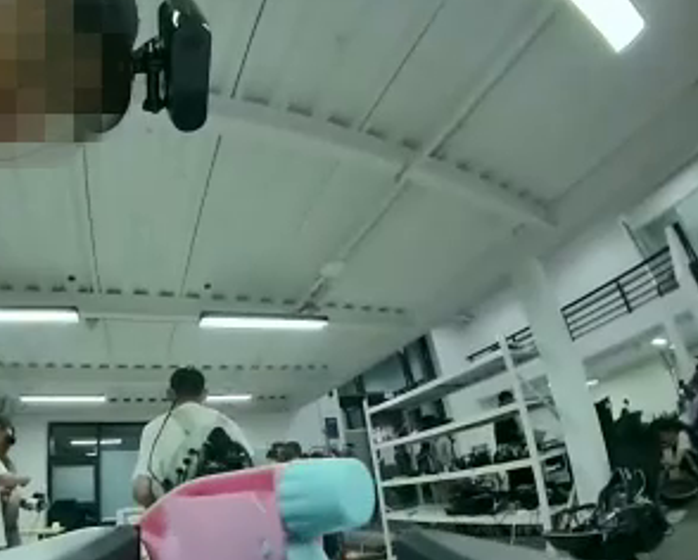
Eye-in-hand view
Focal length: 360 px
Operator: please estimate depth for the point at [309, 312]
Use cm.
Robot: 370.6 cm.
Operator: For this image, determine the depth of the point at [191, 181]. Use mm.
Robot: 2123 mm.
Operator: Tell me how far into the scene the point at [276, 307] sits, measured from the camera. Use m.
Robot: 3.569 m.
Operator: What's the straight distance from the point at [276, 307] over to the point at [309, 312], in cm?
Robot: 35.6 cm.
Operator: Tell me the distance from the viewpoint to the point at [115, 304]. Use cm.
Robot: 272.5 cm.
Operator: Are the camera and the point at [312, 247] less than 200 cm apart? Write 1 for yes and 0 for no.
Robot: 0
